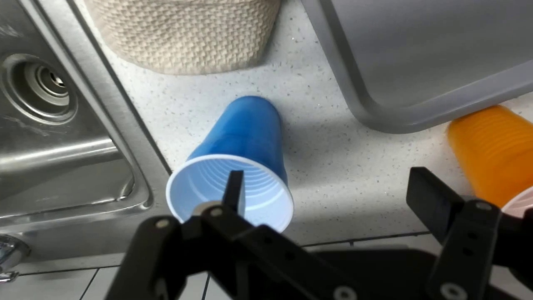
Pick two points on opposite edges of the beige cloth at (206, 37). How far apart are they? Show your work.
Actual size ~ 12.4 cm
Edge pixels: (103, 37), (268, 37)
Apparent size = 268 - 103 = 165 px
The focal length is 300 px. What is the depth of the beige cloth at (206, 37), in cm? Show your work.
Depth = focal length * actual size / apparent size = 300 * 12.4 / 165 = 22.5 cm
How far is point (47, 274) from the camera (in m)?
0.515
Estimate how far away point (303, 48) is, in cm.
26.9
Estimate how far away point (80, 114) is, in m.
0.485
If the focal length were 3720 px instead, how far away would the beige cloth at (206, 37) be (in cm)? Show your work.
Depth = focal length * actual size / apparent size = 3720 * 12.4 / 165 = 279.6 cm
